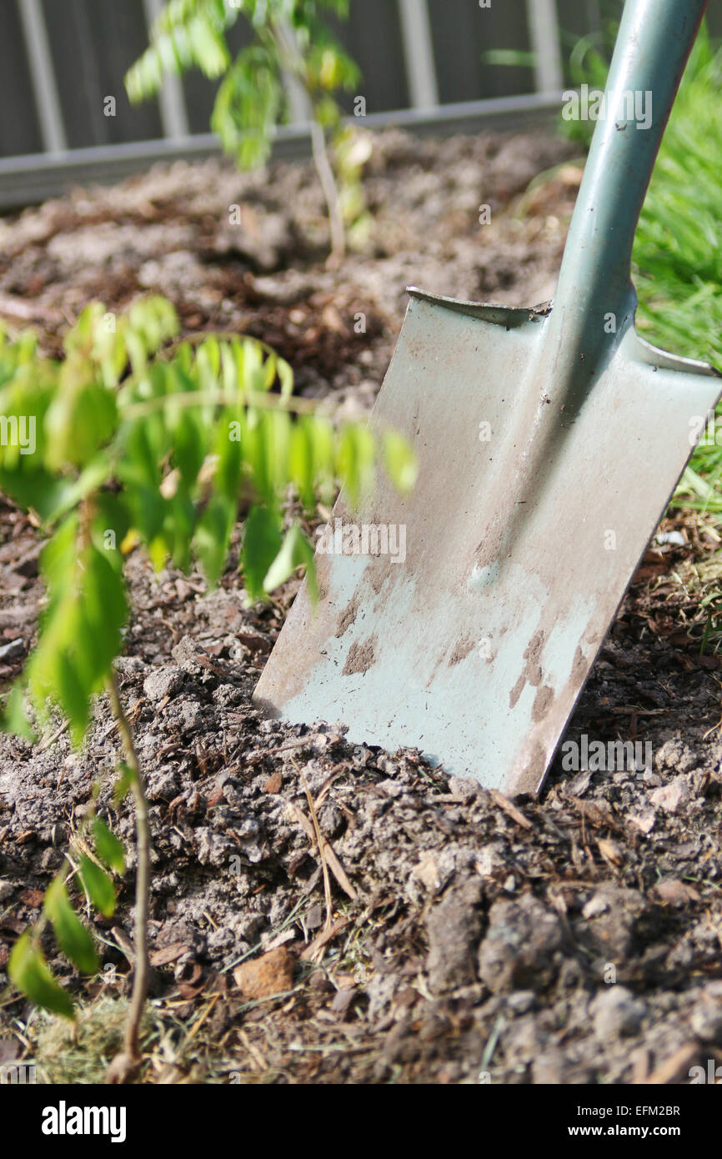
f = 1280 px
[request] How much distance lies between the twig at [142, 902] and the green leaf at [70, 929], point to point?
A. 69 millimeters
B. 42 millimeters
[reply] B
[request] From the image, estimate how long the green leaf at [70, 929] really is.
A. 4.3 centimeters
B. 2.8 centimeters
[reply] A
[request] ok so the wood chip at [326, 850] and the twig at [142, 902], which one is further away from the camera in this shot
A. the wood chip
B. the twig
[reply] A
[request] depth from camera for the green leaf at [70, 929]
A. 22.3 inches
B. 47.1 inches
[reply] A
